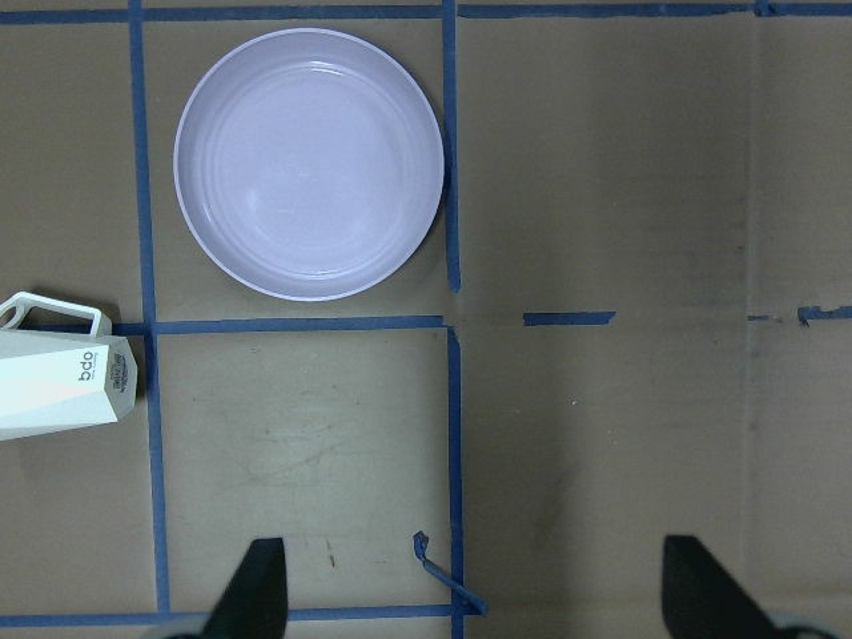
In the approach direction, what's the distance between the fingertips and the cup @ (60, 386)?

26.3 cm

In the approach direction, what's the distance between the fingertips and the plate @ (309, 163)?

33.4 cm

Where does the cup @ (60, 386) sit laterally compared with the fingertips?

Left by 26.7 cm

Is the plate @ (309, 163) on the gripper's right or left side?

Left

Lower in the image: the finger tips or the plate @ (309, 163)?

The finger tips

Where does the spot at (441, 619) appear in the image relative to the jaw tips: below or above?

Below

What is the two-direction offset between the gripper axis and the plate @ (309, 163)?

Left by 10.6 cm; up by 14.6 cm

